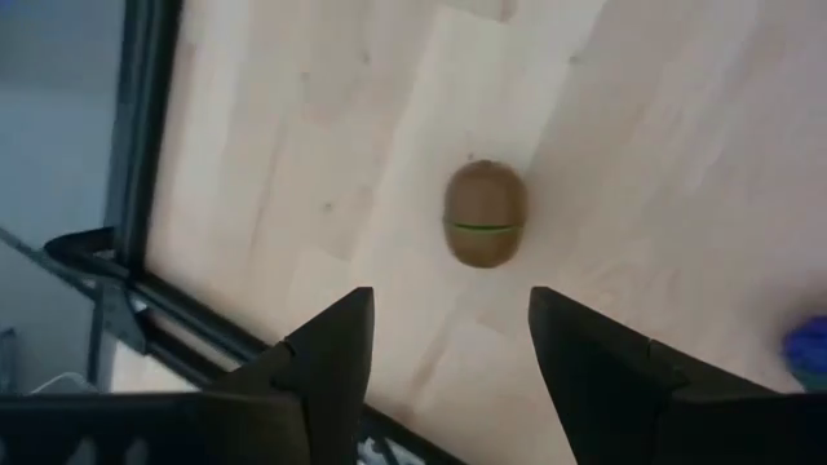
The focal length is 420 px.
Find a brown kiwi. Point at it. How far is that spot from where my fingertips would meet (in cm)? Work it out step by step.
Where the fingertips would meet: pixel (455, 309), depth: about 11.0 cm
Brown kiwi: pixel (487, 213), depth: about 24.0 cm
Forward = object depth - fingertip depth = 24.0 - 11.0 = 13.0 cm
Right of the fingertips: about 3.1 cm
Down from the fingertips: about -3.2 cm
Distance = sqrt(forward^2 + right^2 + down^2) = sqrt(13.0^2 + 3.1^2 + (-3.2)^2) = 13.7 cm
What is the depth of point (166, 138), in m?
0.370
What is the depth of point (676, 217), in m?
0.249
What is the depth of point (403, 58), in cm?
28.3
